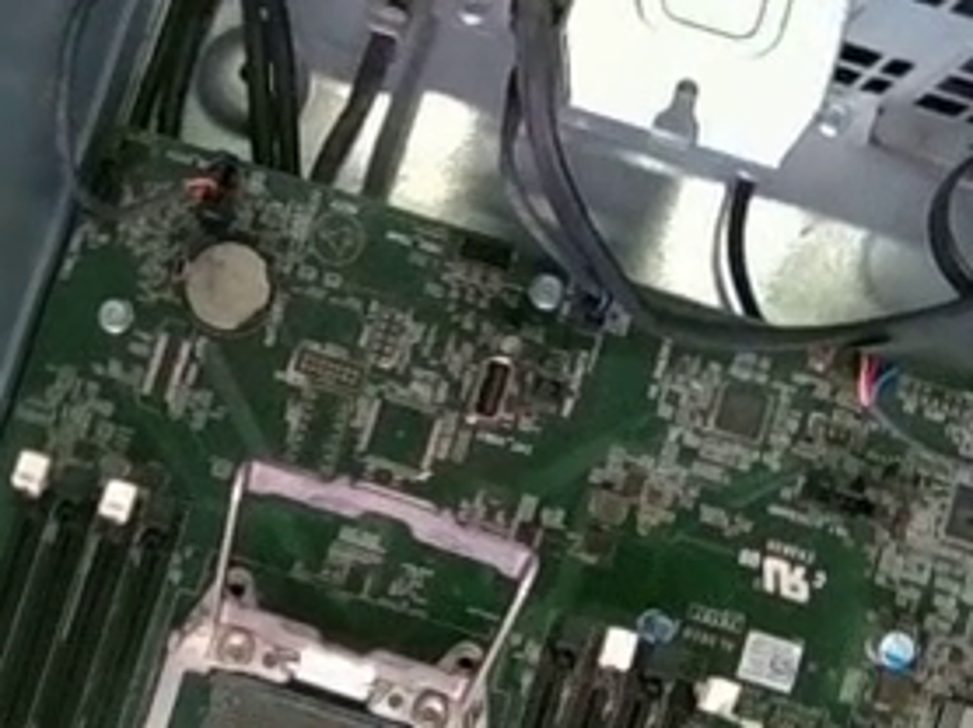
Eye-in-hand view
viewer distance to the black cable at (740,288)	12.9 inches.
